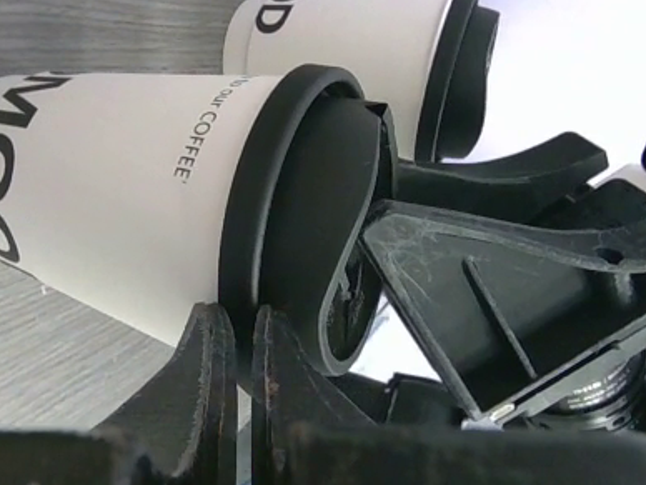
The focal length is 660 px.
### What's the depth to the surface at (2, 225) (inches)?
It's about 6.9 inches away.

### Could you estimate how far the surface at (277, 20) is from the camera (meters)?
Approximately 0.320 meters.

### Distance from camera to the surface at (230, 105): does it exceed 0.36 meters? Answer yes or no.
no

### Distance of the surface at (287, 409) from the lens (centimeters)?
Maybe 8.7 centimeters.

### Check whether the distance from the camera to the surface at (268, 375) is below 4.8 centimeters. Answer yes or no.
no

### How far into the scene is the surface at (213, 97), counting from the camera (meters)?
I'd estimate 0.161 meters.

